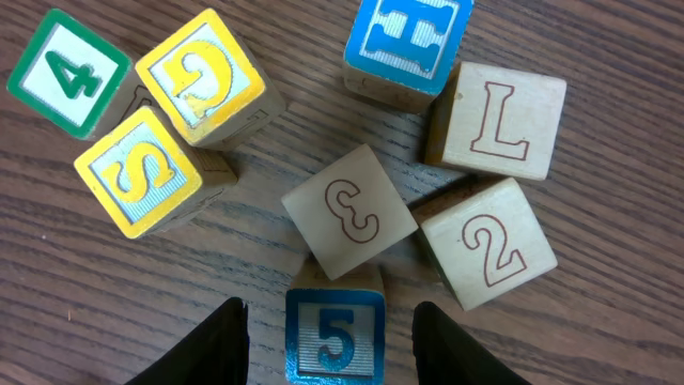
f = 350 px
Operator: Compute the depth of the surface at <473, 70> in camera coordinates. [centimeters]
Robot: 9.7 cm
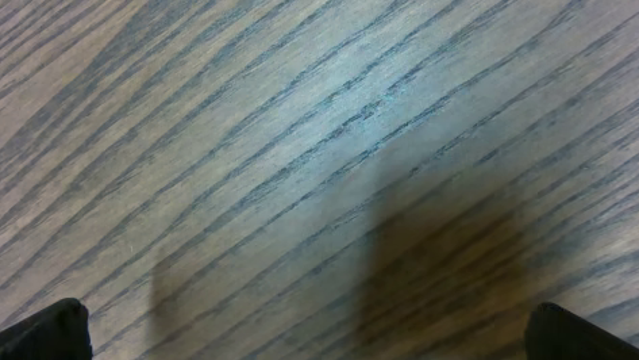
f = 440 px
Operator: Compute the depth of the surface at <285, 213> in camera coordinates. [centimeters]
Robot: 12.2 cm
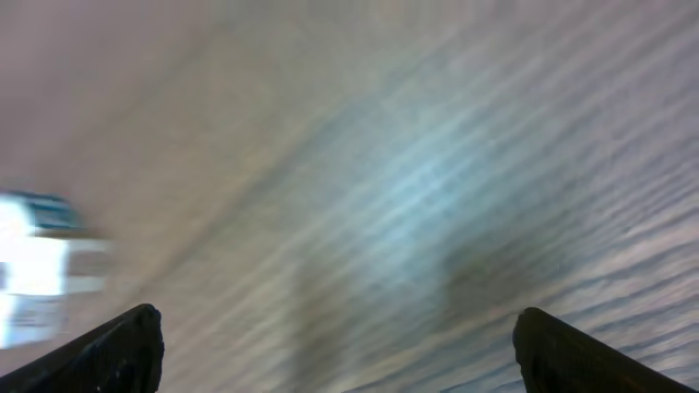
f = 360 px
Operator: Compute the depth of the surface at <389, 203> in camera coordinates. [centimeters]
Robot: 17.8 cm
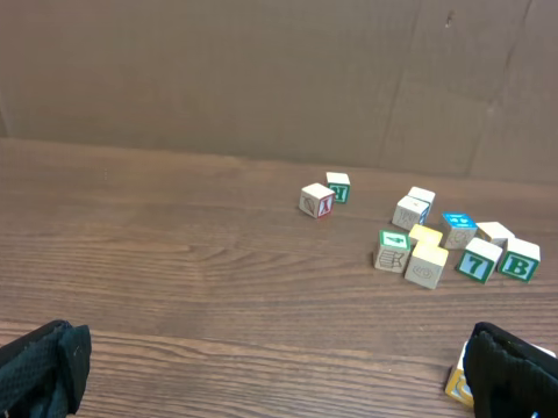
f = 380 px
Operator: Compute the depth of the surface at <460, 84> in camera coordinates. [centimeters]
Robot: 55.9 cm
